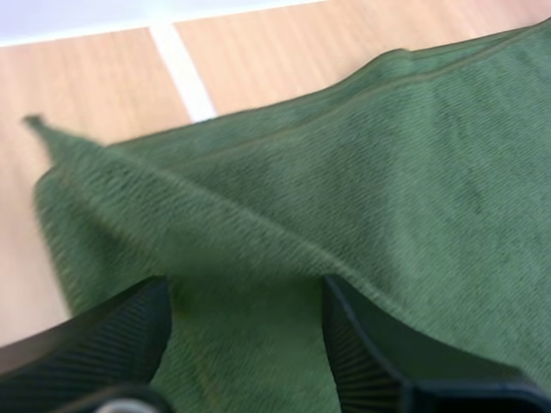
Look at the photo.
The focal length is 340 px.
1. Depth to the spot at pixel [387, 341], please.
The camera is 6.8cm from the spot at pixel [387, 341].
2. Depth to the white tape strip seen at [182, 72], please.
The camera is 16.3cm from the white tape strip seen at [182, 72].
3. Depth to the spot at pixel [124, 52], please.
The camera is 15.6cm from the spot at pixel [124, 52].
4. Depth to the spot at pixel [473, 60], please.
The camera is 22.3cm from the spot at pixel [473, 60].
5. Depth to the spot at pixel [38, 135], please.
The camera is 13.5cm from the spot at pixel [38, 135].
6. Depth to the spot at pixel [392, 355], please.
The camera is 6.2cm from the spot at pixel [392, 355].
